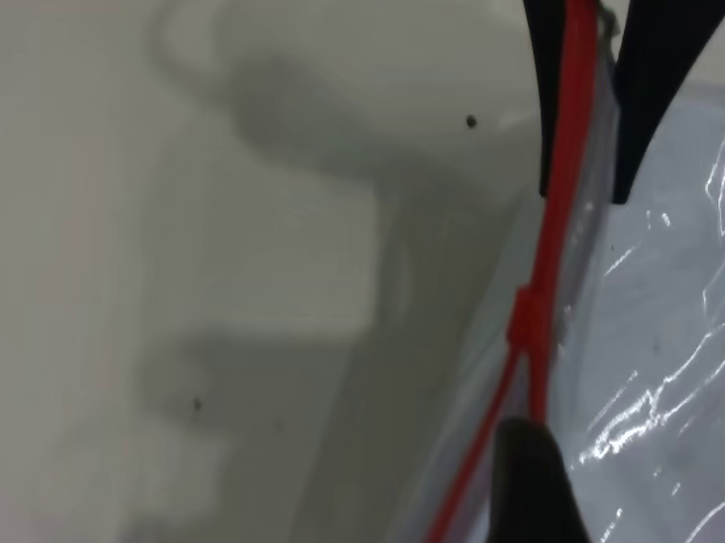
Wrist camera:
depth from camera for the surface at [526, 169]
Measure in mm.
311 mm
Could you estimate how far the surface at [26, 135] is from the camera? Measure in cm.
29.0 cm
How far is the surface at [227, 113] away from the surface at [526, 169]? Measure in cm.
11.5 cm
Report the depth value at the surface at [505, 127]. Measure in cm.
31.2 cm
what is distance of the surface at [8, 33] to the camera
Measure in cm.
29.4 cm
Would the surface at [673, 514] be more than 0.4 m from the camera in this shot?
no
